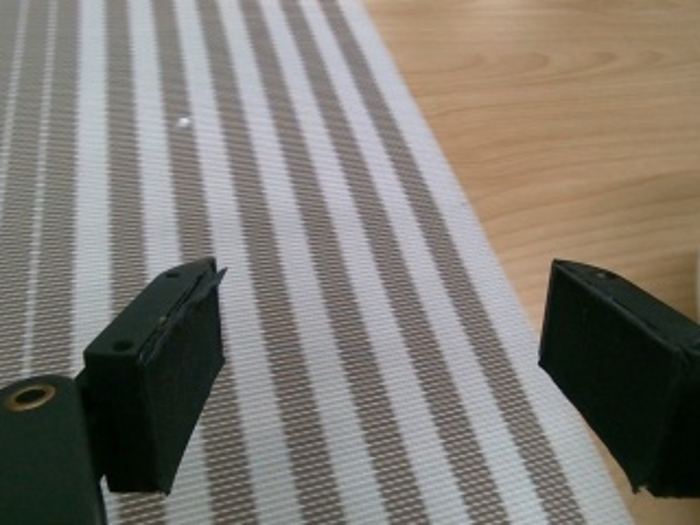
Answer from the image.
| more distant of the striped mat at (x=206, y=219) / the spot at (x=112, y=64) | the spot at (x=112, y=64) |
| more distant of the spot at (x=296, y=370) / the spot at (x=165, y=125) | the spot at (x=165, y=125) |
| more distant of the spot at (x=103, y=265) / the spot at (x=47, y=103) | the spot at (x=47, y=103) |
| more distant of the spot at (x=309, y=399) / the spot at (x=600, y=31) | the spot at (x=600, y=31) |
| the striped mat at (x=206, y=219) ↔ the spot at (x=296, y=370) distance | 6.6 centimeters |
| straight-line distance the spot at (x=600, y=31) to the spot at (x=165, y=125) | 28.0 centimeters |
